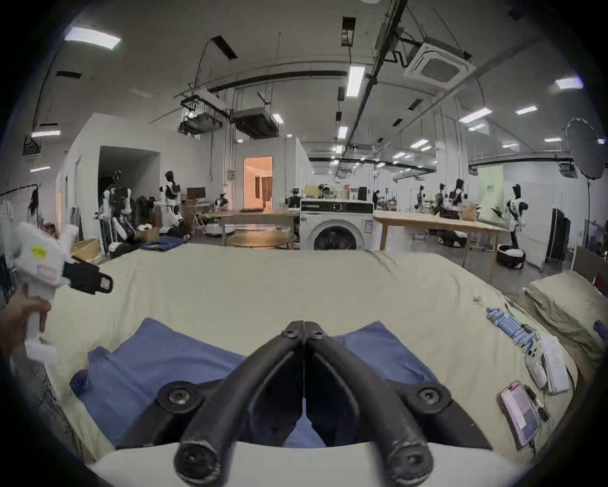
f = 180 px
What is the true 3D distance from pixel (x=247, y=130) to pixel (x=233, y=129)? 3.8 ft
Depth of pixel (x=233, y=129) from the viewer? 18.1 ft
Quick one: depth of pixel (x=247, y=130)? 16.1 ft
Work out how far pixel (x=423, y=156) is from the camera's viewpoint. 21.7 ft
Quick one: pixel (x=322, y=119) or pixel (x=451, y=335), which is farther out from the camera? pixel (x=322, y=119)
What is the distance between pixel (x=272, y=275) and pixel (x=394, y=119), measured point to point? 32.9 ft
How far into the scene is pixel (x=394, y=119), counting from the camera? 22.6 ft
